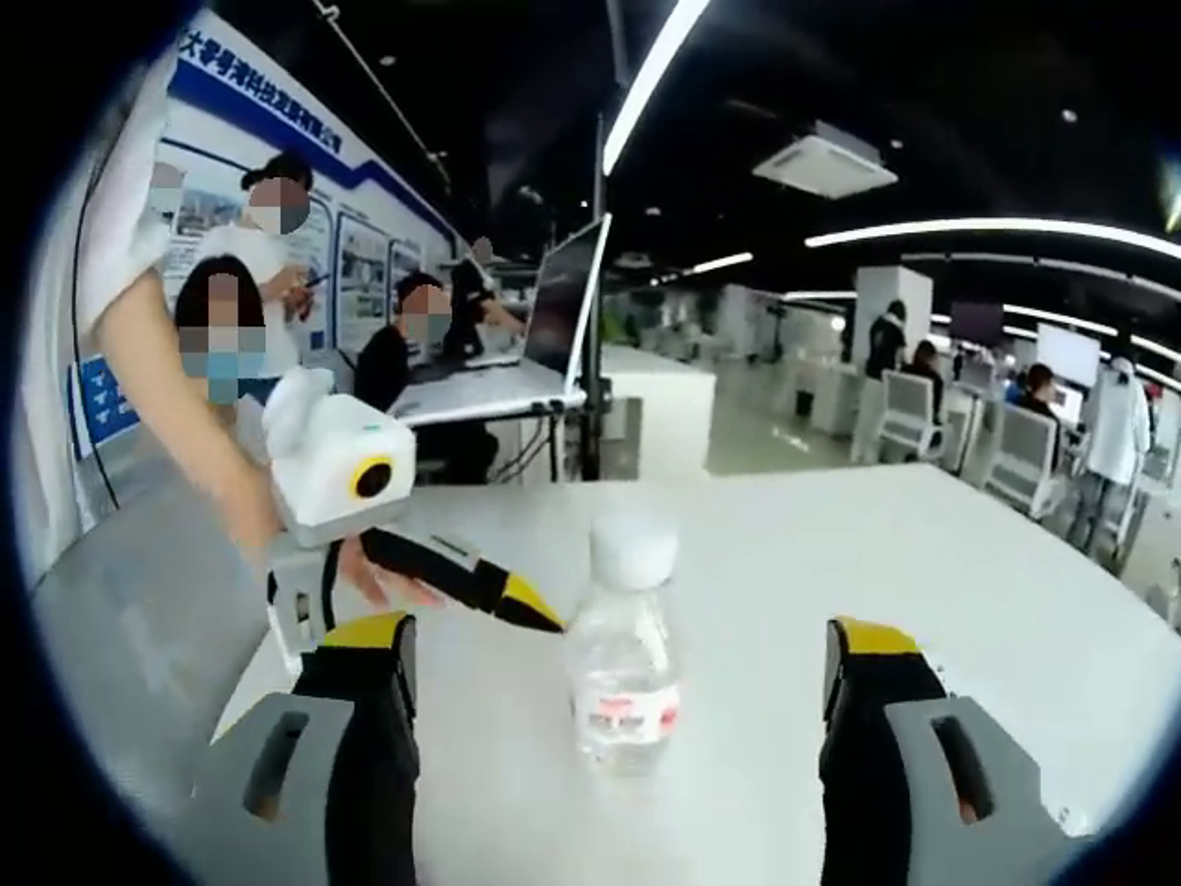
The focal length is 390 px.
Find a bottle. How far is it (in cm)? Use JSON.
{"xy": [620, 665], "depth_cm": 13.8}
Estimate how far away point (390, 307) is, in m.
3.069
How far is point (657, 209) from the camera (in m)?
4.278
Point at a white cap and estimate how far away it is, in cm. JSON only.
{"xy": [633, 545], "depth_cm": 12.9}
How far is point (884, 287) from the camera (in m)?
3.742
